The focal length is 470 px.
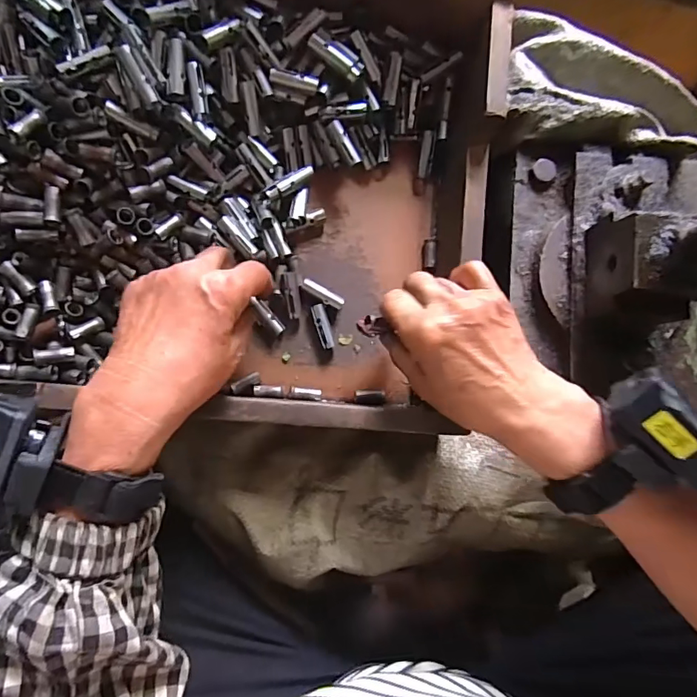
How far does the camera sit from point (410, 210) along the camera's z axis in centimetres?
40.8

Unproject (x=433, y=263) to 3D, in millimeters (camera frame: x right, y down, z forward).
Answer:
(71, -71, 400)

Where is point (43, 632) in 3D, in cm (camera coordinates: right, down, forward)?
(-14.7, 13.7, 21.6)

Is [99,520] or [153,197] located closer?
[99,520]

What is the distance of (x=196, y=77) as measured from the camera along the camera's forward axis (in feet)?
1.046

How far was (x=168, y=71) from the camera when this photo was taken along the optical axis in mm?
315

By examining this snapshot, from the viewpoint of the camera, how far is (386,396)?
1.285 feet

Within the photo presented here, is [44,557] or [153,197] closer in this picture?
[44,557]

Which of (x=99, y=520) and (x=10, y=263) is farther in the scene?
(x=10, y=263)

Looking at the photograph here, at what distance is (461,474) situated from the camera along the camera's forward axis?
38.6cm

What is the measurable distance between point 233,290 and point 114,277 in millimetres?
118

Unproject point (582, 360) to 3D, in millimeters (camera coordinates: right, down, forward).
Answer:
(177, 9, 370)

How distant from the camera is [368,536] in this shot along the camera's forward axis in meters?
0.384

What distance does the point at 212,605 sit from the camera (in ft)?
1.184

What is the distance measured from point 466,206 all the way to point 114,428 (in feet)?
0.938

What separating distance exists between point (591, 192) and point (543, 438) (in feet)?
0.699

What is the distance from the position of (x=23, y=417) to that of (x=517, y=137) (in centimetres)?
39.9

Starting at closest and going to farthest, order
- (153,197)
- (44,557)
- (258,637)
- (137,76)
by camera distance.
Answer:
(44,557) → (137,76) → (153,197) → (258,637)

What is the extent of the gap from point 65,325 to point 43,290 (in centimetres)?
2.8

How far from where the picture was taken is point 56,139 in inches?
11.68

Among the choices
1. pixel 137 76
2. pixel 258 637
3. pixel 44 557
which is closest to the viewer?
pixel 44 557

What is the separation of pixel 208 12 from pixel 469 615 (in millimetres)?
754

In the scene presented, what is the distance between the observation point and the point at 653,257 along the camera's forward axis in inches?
12.26
